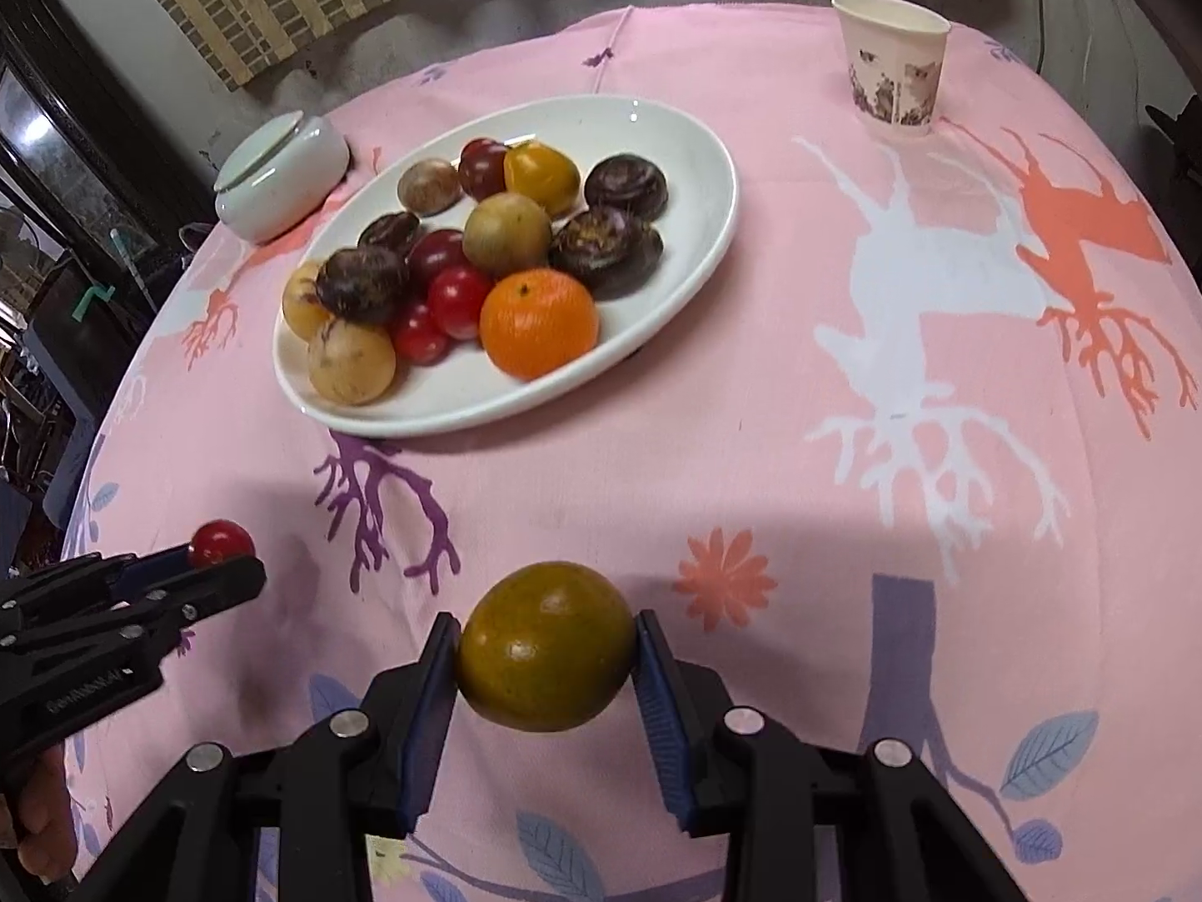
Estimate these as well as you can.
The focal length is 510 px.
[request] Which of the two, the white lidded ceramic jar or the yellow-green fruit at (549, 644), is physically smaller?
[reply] The yellow-green fruit.
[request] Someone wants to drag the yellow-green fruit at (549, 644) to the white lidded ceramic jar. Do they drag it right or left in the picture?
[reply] Left.
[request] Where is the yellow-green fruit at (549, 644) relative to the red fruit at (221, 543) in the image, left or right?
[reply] Right.
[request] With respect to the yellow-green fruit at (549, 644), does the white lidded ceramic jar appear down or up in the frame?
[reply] Up.
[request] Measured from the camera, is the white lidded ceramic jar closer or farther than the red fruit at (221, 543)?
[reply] Farther.
